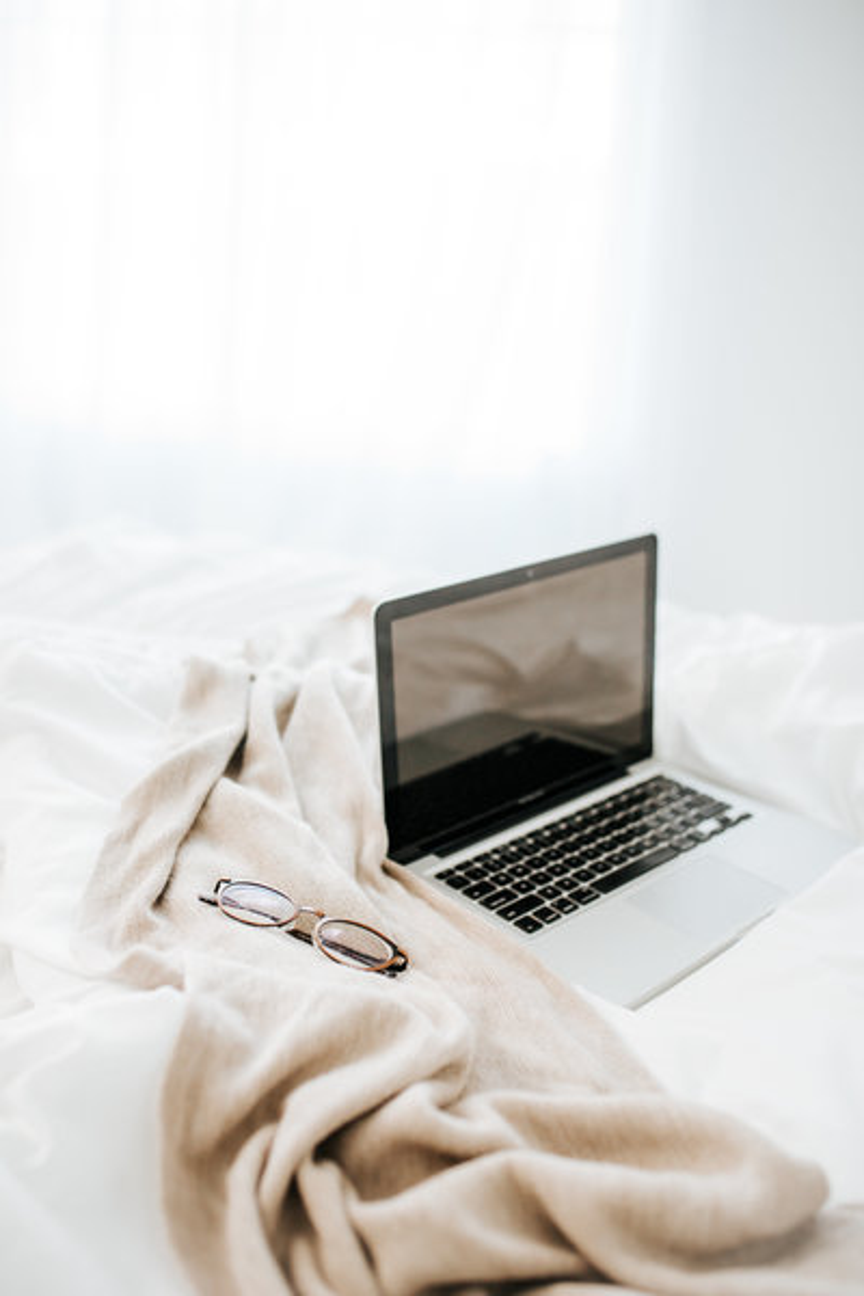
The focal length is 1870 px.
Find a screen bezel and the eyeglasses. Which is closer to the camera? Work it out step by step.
Screen bezel: pixel (478, 590), depth ≈ 147.1 cm
Eyeglasses: pixel (322, 932), depth ≈ 127.7 cm
Comparison: 127.7 < 147.1
Closer to the camera: eyeglasses
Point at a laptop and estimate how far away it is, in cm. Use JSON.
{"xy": [571, 778], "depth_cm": 156.7}
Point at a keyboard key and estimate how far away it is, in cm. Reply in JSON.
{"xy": [633, 869], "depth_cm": 144.9}
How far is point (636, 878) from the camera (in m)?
1.437
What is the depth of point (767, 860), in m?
1.485
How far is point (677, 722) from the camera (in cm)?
164.8
